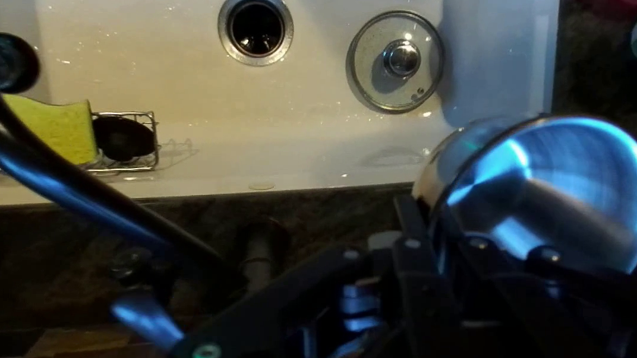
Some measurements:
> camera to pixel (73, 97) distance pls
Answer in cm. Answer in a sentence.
Pixel (73, 97) sits about 65.9 centimetres away.
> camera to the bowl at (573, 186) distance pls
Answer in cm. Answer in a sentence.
The bowl at (573, 186) sits about 19.1 centimetres away.
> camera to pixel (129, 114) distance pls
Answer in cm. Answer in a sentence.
Pixel (129, 114) sits about 54.1 centimetres away.
